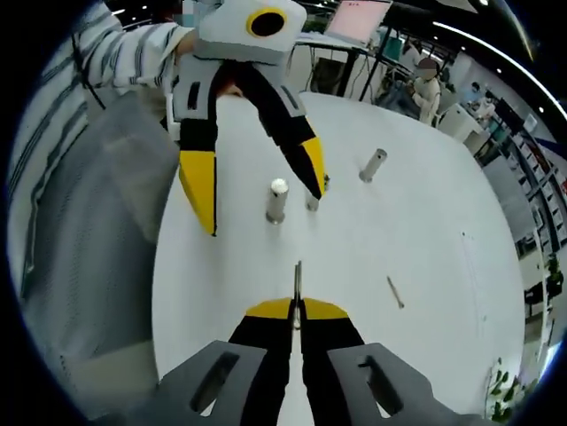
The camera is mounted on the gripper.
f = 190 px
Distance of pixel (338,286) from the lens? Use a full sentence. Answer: Pixel (338,286) has a depth from the camera of 216 mm.
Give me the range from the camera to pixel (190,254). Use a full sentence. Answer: Pixel (190,254) sits 205 mm from the camera.
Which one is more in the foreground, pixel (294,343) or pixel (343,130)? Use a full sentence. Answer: Weighing pixel (294,343) against pixel (343,130) for camera distance, the nearer is pixel (294,343).
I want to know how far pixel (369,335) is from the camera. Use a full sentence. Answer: Relative to the camera, pixel (369,335) sits at a depth of 188 mm.
